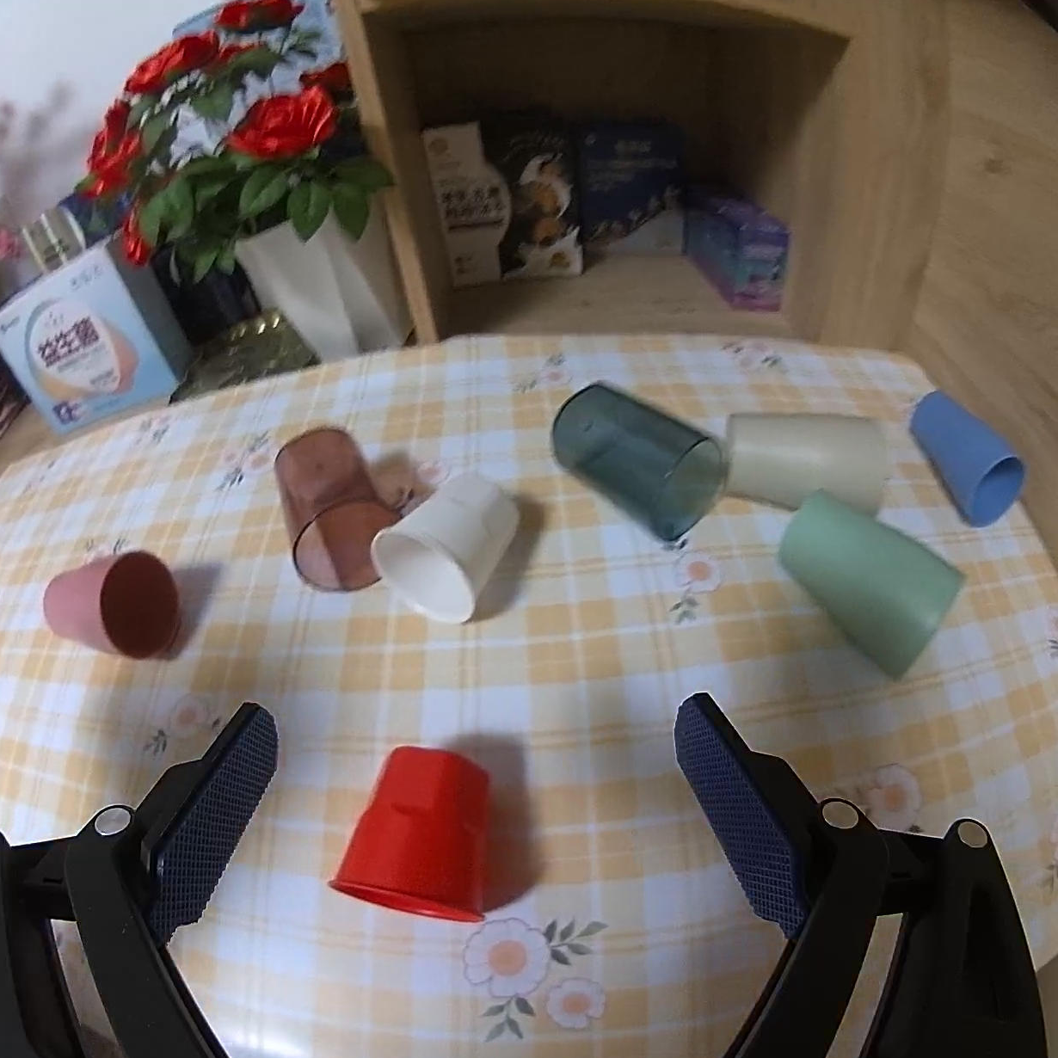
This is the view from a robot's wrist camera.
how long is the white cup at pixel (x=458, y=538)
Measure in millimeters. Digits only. 84
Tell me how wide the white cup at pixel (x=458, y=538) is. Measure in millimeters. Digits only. 54
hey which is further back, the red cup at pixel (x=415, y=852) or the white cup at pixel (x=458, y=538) white cup
